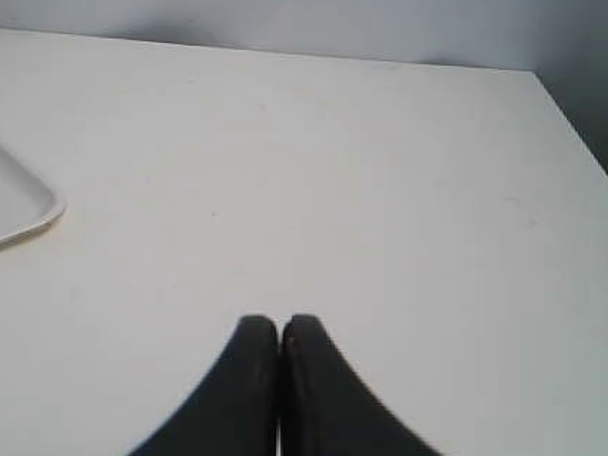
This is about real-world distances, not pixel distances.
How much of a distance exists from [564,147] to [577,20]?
17.4 cm

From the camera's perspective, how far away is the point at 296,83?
0.66m

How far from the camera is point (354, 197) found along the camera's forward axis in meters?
0.50

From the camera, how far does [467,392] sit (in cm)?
36.4

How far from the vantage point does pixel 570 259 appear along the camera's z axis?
473mm

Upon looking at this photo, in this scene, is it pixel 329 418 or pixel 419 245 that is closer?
pixel 329 418

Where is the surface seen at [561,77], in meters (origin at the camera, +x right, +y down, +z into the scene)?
(0.264, -0.155, 0.741)

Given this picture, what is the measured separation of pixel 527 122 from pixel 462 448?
0.39 m

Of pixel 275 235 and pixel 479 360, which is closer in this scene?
pixel 479 360

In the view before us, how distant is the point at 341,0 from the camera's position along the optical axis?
0.70 m

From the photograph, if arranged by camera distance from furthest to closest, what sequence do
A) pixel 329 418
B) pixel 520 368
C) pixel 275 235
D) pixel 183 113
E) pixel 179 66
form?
pixel 179 66, pixel 183 113, pixel 275 235, pixel 520 368, pixel 329 418

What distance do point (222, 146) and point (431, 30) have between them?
0.959ft

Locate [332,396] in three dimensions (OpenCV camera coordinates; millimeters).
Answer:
(3, 21, 88)

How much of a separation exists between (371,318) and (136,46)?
1.380 feet

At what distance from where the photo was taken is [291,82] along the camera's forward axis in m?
0.66

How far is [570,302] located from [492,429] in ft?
0.41

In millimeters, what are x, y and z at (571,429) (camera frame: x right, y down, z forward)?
(129, 97, 354)

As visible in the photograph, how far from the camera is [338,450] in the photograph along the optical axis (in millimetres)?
75

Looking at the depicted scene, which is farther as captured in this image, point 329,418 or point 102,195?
point 102,195

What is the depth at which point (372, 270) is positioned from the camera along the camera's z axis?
437 millimetres

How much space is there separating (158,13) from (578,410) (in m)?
0.53

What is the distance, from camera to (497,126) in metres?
0.63

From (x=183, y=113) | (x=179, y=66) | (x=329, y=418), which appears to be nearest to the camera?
(x=329, y=418)
